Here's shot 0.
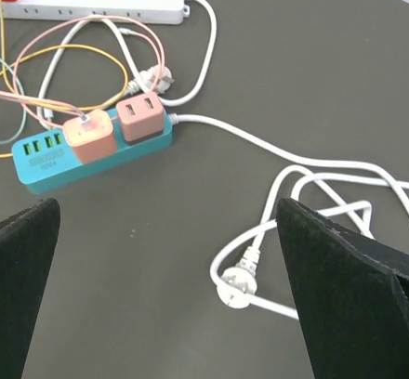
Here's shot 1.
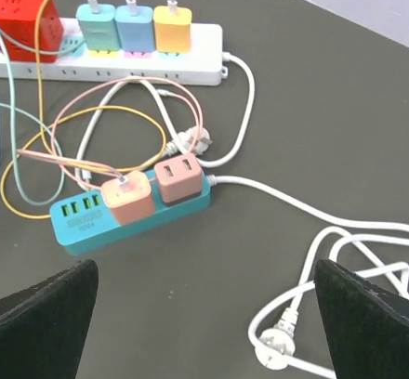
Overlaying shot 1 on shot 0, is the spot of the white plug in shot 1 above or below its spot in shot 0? Below
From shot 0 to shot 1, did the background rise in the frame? No
